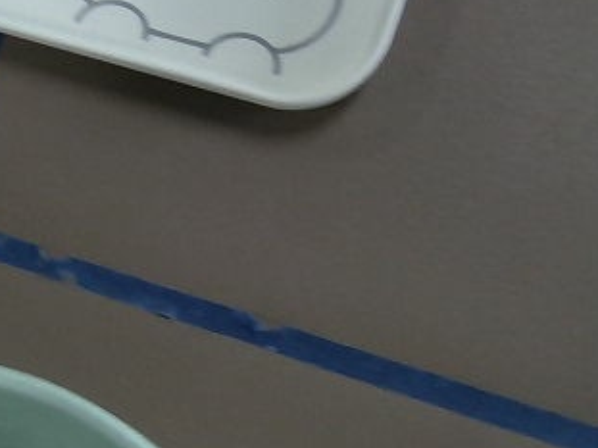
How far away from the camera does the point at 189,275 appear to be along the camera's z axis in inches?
11.89

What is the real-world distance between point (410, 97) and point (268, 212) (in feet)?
0.205

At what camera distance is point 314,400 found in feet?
0.955

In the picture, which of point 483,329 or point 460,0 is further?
point 460,0

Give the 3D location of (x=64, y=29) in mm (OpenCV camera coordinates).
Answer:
(-85, -71, 320)

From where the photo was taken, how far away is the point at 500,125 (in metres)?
0.306

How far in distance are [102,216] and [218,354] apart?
0.210ft

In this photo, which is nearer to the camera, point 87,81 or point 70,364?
point 70,364

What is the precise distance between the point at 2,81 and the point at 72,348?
0.103 m

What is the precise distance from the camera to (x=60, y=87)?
12.59 inches

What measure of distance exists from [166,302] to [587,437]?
0.142 m

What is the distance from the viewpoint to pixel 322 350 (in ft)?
0.965

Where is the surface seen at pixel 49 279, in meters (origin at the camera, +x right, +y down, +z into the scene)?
(-0.087, 0.019, 0.305)

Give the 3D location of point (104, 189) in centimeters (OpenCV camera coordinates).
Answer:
(-6.9, -1.2, 31.1)

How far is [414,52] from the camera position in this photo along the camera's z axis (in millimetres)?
313

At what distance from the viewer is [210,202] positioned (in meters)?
0.307

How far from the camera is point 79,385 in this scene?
11.68 inches

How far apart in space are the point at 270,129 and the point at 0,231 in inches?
4.02

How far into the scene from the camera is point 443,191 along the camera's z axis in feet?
0.993
